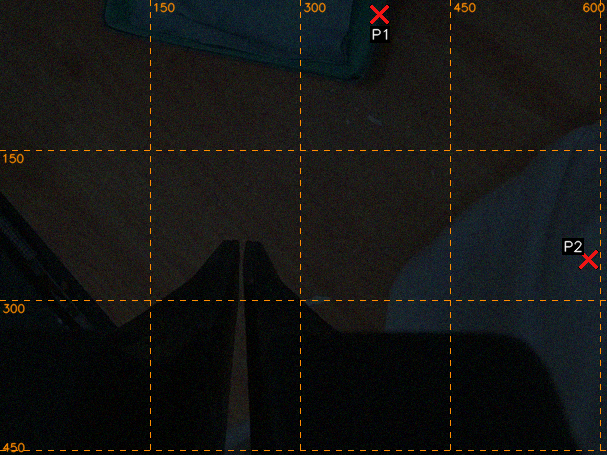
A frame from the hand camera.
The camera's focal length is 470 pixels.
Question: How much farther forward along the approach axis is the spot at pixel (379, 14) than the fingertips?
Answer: 11.9 cm

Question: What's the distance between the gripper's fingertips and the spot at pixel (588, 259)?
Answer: 11.1 cm

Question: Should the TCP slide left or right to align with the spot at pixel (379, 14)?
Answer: right

